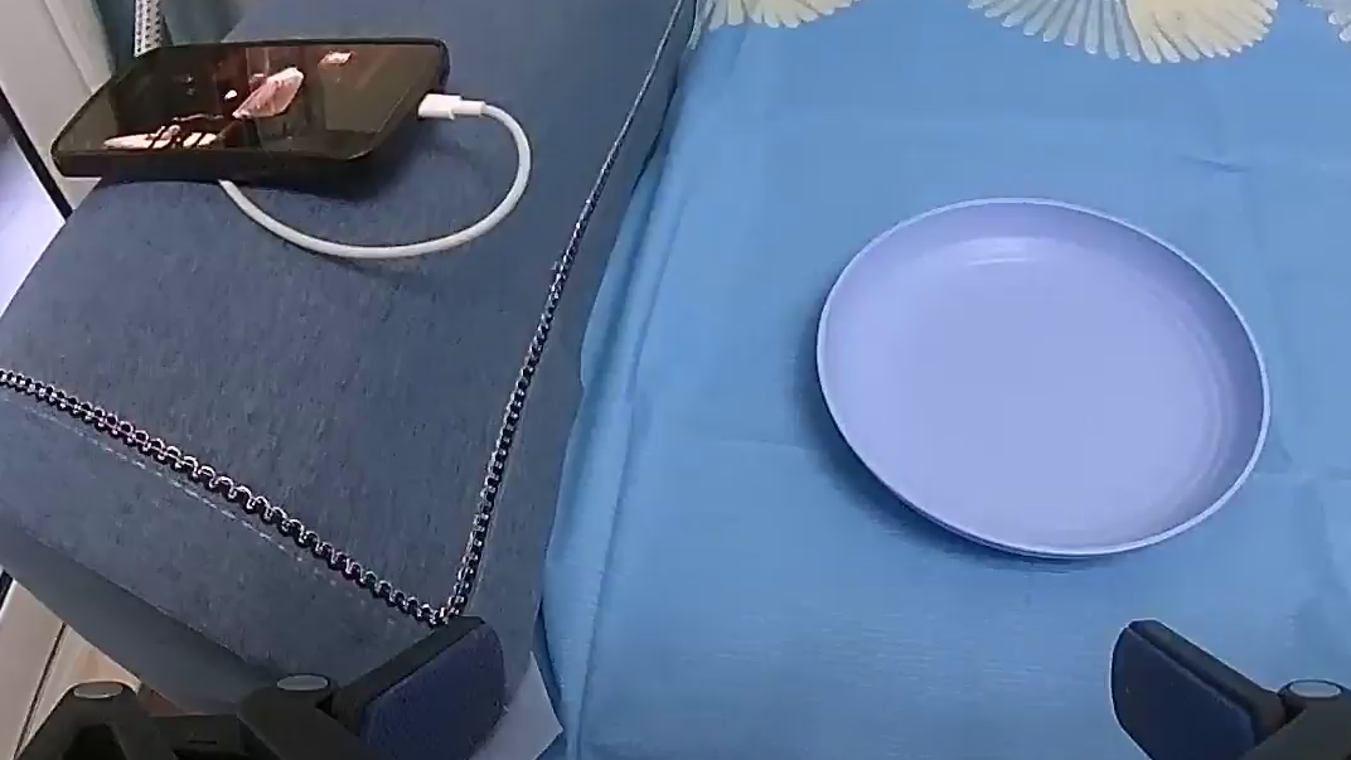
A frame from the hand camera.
**The phone doesn't move. Which way, right or left, does the round plate at 1041,374 need to travel in the image to reach it?
[a] right
[b] left**
[b] left

**Is the round plate at 1041,374 wider than a width of 8.3 cm?
[a] Yes
[b] No**
[a] Yes

**In the image, should the phone move up or down to reach the round plate at 1041,374?
[a] up
[b] down**
[b] down

**What is the depth of the phone relative to the round plate at 1041,374, as seen from the camera: closer or farther?
[a] farther
[b] closer**
[b] closer

